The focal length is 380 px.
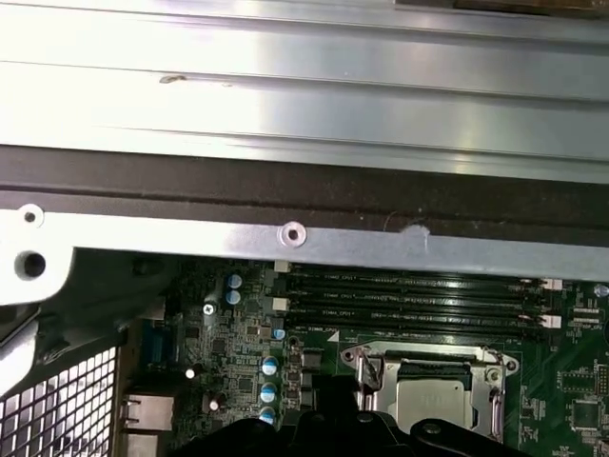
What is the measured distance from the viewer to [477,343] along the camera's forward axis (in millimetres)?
216

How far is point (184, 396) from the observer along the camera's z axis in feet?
0.675

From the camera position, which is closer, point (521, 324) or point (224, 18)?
point (521, 324)

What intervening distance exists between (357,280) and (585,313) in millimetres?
137

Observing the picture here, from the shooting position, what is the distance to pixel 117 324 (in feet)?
0.469

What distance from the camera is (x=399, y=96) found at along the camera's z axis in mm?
250

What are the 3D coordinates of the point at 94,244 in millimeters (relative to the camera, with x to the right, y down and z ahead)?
(-40, 2, 71)

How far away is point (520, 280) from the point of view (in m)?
0.216

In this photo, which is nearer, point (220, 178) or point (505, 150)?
point (220, 178)

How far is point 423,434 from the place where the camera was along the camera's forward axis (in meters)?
0.101

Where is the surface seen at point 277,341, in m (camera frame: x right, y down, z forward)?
(-0.016, 0.062, 0.216)

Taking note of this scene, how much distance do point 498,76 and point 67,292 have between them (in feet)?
0.897

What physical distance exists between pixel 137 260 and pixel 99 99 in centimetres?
17.1

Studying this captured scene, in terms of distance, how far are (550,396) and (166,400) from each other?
21.4 centimetres

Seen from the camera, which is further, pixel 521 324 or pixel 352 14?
pixel 352 14

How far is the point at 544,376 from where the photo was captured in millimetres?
217

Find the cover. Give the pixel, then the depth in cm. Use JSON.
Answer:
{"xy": [495, 366], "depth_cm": 21.2}

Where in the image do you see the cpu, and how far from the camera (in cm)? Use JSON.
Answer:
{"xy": [430, 403], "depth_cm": 20.7}

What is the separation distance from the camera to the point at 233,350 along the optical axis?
0.709 feet
